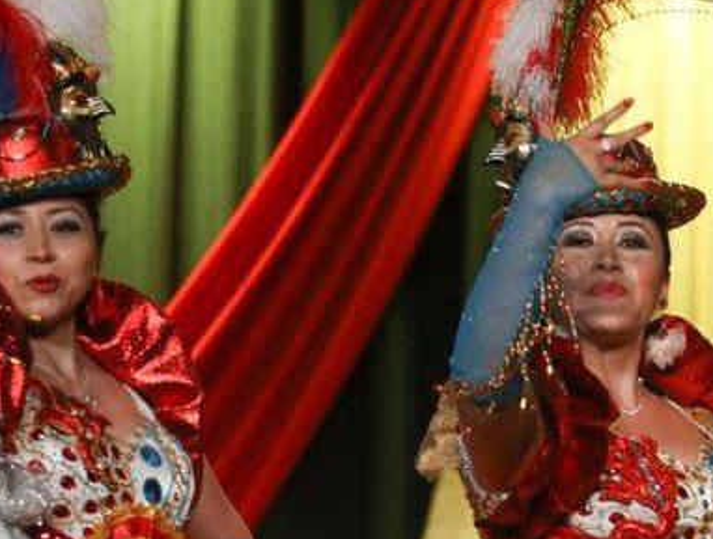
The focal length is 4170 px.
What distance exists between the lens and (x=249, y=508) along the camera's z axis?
795 cm

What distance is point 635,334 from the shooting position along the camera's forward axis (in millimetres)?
6272

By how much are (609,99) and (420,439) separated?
2.53ft

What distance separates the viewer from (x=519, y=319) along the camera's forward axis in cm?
529

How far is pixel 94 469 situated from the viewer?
570 cm

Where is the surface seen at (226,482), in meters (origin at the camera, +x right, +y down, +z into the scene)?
(-0.25, 0.41, 7.96)

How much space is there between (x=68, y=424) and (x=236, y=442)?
221 cm

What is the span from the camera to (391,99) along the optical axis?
8.12 metres

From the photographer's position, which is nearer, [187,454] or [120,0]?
[187,454]

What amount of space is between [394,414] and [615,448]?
2.30 metres

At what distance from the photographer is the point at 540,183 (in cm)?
533

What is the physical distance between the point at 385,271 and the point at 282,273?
0.20 meters

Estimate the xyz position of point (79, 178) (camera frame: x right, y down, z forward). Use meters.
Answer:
(-0.39, -0.13, 5.88)

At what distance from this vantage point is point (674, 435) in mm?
6130

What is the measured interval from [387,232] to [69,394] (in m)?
2.27

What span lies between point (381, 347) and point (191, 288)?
1.53 ft

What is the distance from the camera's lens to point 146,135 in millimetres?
8552

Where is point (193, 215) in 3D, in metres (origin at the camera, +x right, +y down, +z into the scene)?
(-0.33, -0.11, 8.48)

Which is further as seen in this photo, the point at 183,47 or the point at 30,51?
the point at 183,47

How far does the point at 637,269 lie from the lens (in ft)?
20.1

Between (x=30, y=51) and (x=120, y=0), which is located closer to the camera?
(x=30, y=51)
